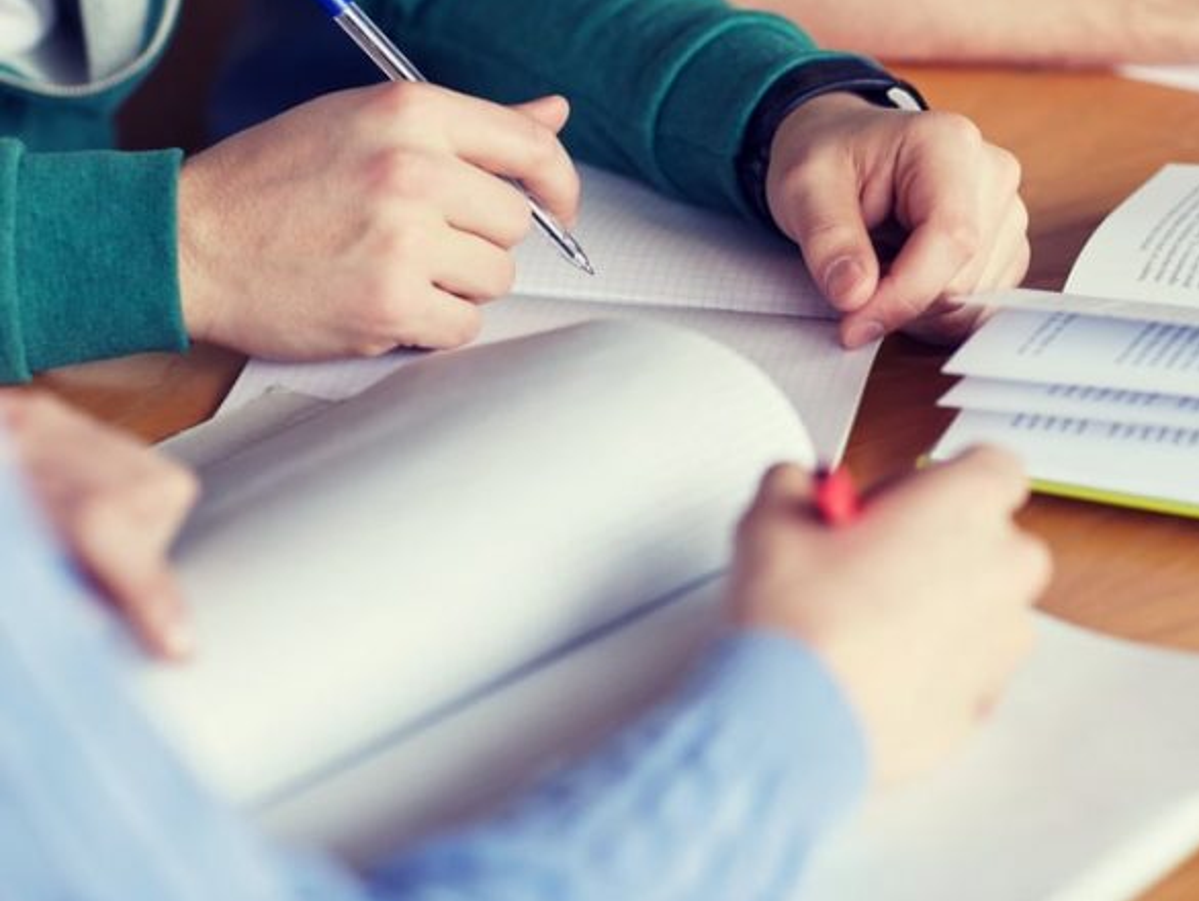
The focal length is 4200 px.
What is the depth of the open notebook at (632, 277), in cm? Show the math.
Endpoints: (246, 362), (858, 412)
Real span ~ 19.4 cm
Apparent span = sqrt((858 - 246)**2 + (412 - 362)**2) = 614 px
Distance = focal length * real span / apparent span = 4200 * 19.4 / 614 = 132.7 cm
